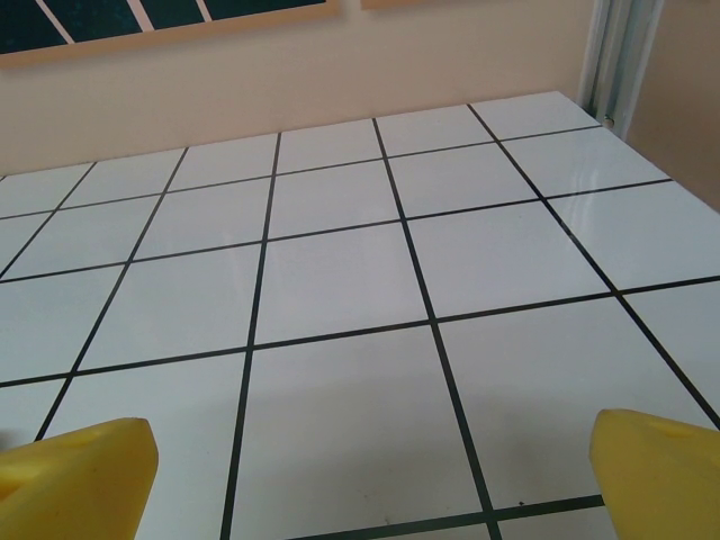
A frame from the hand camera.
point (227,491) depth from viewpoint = 182mm
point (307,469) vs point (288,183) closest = Point (307,469)
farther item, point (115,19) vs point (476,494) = Point (115,19)
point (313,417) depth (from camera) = 203mm
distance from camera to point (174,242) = 330mm
